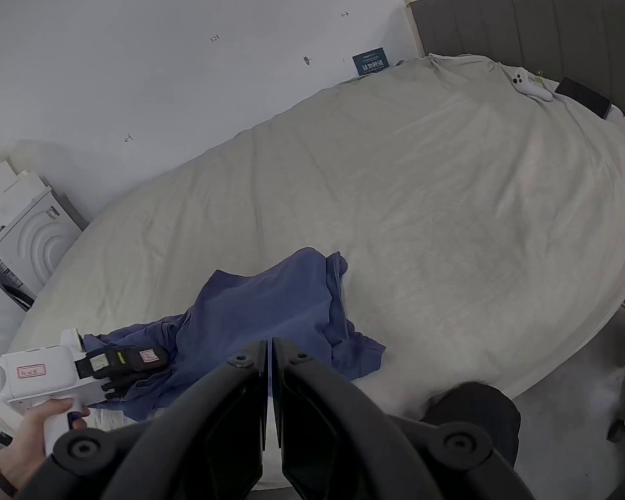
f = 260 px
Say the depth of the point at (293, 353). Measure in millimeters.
~92 millimeters
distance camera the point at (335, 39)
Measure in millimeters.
~962 millimeters
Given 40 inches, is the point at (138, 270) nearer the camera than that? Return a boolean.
True
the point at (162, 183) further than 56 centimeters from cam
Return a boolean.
True
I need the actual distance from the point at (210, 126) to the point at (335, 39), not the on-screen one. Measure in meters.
~0.754 meters
